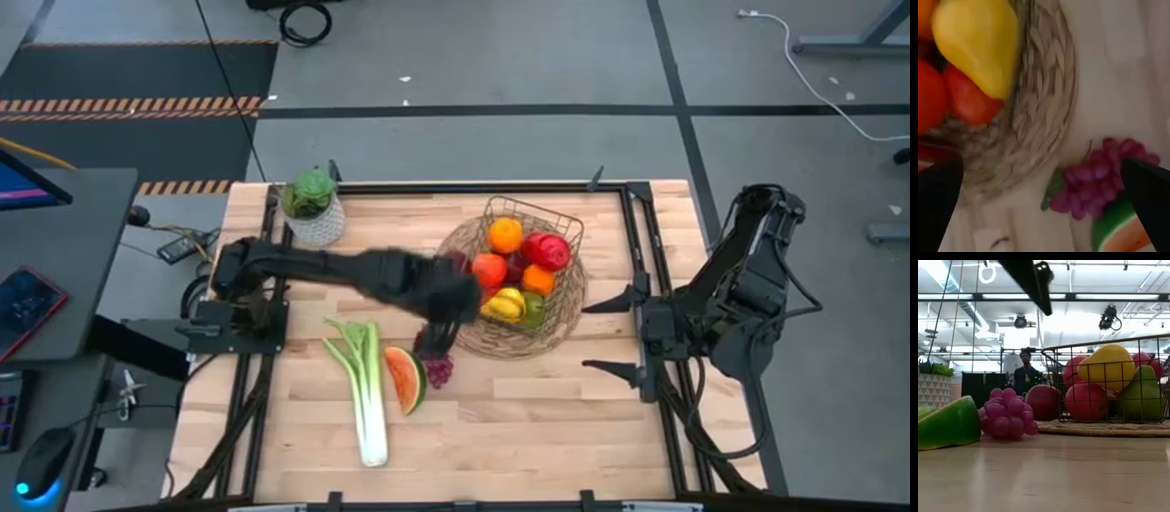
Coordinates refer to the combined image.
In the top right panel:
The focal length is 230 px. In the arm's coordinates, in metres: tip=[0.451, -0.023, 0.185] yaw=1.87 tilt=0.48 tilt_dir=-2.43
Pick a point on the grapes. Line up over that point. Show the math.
Grapes: at (1098, 174)
Where the gripper would land: (1064, 155)
Error right in the image ≈ 0.038 m
Error up in the image ≈ -0.019 m
Image right, in the arm's axes = (cos(yaw), sin(yaw)) = (cos(1.87), sin(1.87)) = (-0.295, 0.956)
Image up, in the arm's axes = (-sin(yaw), cos(yaw)) = (-0.956, -0.295)
Move = error right × image right + error up × image up = 0.038 × (-0.295, 0.956) + (-0.019) × (-0.956, -0.295) = (0.007, 0.042) m
New position = tip + move = (0.451, -0.023) + (0.007, 0.042) = (0.458, 0.019) m
Length of the move = √(0.007² + 0.042²) = 0.043 m
Lined up to begin with (within 0.02 m)? 0.043 ≥ 0.02, so no
